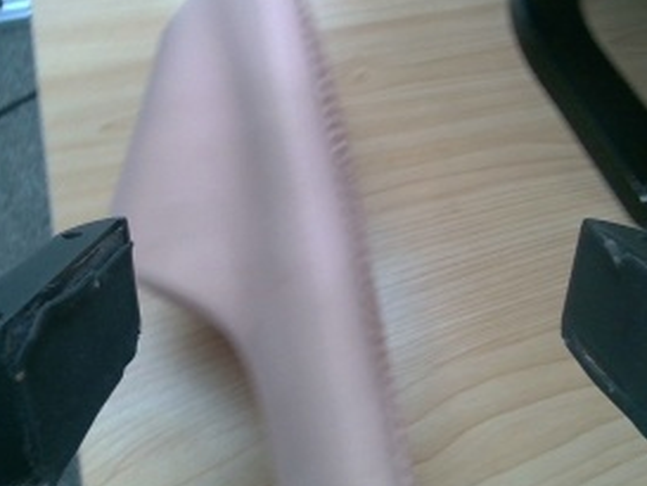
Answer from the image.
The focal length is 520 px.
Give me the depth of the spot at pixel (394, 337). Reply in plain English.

From the lens, the spot at pixel (394, 337) is about 22cm away.

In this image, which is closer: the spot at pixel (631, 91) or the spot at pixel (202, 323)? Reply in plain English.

Of the spot at pixel (631, 91) and the spot at pixel (202, 323), the one in front from the camera's view is the spot at pixel (202, 323).

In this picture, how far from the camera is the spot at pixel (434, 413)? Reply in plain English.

The spot at pixel (434, 413) lies at roughly 20cm from the camera.

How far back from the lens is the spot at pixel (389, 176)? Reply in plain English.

The estimated depth of the spot at pixel (389, 176) from the camera is 25cm.

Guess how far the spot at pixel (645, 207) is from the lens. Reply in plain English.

The camera's distance to the spot at pixel (645, 207) comes out to 24cm.

